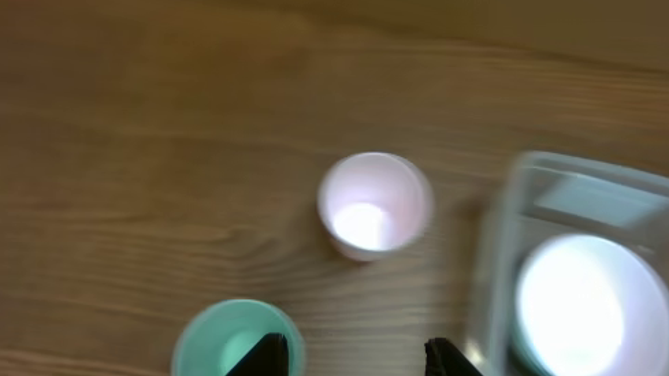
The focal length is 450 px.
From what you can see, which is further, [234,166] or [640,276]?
[234,166]

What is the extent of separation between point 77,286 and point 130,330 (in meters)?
0.060

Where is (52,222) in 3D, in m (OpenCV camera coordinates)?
(-0.246, 0.030, 0.399)

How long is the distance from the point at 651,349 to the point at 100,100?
0.523 meters

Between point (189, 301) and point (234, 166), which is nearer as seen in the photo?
point (189, 301)

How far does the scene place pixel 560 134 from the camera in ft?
1.480

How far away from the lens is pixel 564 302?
0.319m

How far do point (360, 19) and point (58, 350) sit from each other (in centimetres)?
42.5

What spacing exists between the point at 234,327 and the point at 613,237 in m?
0.347

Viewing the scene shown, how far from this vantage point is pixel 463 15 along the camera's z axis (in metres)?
0.465

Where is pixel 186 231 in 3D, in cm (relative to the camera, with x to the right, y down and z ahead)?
(-13.0, 3.9, 40.0)

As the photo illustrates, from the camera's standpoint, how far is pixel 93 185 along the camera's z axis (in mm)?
414

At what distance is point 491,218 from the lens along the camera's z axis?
0.410m

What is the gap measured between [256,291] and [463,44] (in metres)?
0.343

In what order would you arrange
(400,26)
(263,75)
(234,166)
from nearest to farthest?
(234,166) < (263,75) < (400,26)

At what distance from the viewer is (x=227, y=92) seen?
456 millimetres

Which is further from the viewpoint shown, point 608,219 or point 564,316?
point 608,219

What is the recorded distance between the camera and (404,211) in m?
0.344

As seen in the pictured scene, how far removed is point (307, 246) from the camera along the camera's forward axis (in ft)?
1.306

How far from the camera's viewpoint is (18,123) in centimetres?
43.5

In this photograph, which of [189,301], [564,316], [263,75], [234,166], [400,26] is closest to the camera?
[564,316]

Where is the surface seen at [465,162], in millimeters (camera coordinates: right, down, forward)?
(131, -26, 436)

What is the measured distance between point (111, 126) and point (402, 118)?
0.283 meters
